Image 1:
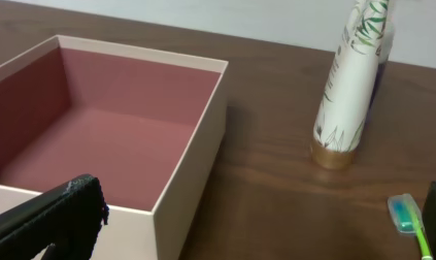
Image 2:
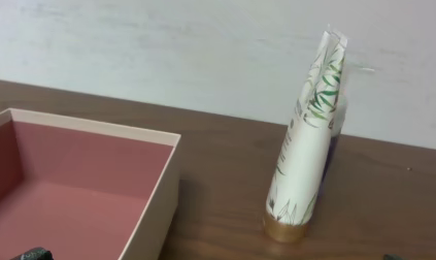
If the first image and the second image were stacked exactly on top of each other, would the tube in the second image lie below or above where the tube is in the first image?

Below.

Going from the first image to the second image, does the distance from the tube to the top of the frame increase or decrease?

Increase.

